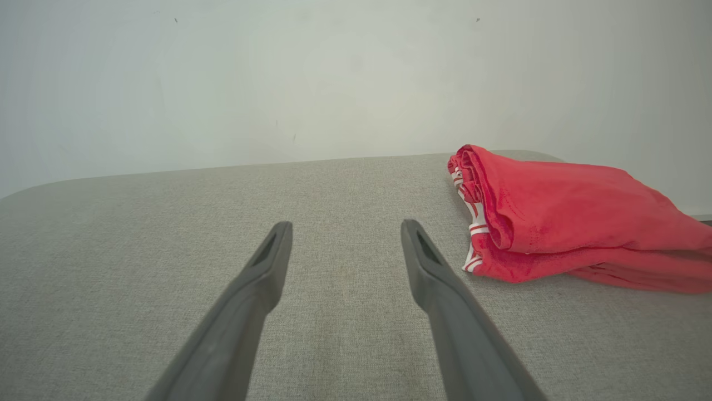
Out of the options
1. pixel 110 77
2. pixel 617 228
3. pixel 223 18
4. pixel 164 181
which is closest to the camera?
pixel 617 228

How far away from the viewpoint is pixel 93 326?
0.664 feet

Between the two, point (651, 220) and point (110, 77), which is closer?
point (651, 220)

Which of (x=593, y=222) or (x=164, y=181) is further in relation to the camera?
(x=164, y=181)

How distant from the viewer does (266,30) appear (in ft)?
1.631

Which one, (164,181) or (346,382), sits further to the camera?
(164,181)

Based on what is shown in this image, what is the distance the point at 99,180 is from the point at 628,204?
697mm

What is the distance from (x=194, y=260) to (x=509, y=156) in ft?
1.543

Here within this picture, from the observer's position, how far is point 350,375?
0.168 m

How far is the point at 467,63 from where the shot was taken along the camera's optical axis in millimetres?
518

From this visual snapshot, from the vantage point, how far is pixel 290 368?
0.172 meters

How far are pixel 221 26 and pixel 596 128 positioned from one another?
2.590 feet

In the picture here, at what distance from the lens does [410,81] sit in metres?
0.536

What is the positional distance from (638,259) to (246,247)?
1.031 ft

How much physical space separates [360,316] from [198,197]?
274mm

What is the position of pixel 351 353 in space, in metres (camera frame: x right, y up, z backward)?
(-0.003, -0.086, -0.178)

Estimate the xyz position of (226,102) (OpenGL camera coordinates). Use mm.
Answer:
(-270, 248, -563)

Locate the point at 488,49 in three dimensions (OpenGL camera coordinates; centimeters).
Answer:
(24.8, 32.4, -50.5)

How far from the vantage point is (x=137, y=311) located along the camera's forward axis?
21.1 cm

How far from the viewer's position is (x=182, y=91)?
1.817 ft

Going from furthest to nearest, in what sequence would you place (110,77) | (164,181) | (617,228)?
(110,77) > (164,181) > (617,228)

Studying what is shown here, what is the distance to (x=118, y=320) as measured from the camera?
0.205m

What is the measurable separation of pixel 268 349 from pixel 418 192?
23.3cm
